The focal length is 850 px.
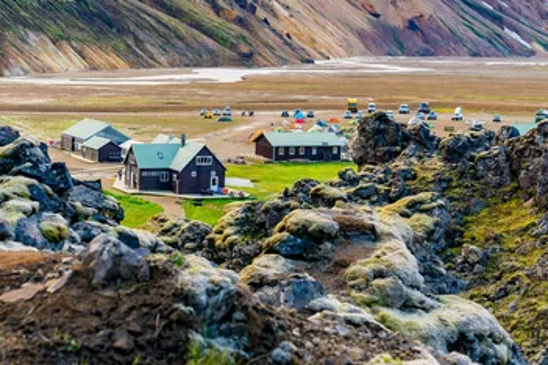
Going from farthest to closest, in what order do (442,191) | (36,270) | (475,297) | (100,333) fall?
(442,191), (475,297), (36,270), (100,333)

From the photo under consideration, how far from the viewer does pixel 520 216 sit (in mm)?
41519

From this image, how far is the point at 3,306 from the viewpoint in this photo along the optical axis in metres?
12.5

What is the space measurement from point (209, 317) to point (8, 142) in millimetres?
29988

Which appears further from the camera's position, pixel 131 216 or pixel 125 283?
pixel 131 216

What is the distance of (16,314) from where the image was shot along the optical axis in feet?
40.2

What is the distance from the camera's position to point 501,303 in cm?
3567

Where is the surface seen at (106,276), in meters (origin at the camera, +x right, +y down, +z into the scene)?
(-2.52, 1.43, 12.72)

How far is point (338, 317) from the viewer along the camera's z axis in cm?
1597

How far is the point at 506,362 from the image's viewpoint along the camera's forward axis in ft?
79.1

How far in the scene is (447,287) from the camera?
34392 millimetres

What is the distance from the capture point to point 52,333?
38.4 feet

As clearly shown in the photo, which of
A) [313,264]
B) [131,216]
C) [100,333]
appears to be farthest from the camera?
[131,216]

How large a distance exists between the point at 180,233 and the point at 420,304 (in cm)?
1993

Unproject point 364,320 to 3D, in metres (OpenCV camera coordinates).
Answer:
(1.68, 2.57, 16.12)

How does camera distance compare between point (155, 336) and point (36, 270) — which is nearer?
point (155, 336)

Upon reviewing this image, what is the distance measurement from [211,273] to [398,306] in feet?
39.4

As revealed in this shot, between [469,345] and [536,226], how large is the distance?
1801 cm

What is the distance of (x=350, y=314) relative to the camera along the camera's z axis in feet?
54.2

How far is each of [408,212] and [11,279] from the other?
29.5 m

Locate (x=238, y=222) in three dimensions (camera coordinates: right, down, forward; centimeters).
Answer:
(-160, 177, 3778)

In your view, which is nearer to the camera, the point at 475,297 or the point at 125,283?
the point at 125,283

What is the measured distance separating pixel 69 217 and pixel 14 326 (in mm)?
22349
